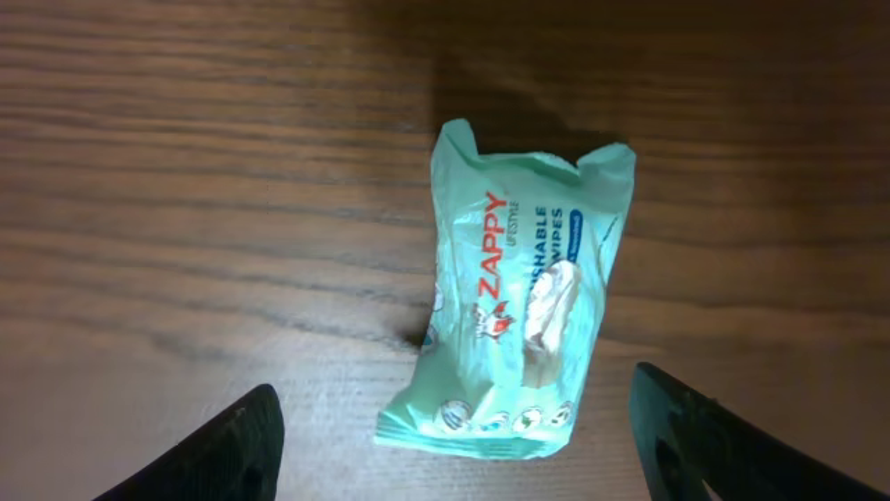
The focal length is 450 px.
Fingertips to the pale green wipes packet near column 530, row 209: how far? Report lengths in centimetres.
6.9
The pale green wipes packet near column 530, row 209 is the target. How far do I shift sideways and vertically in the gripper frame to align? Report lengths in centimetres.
2.7 to the right / 2.5 up
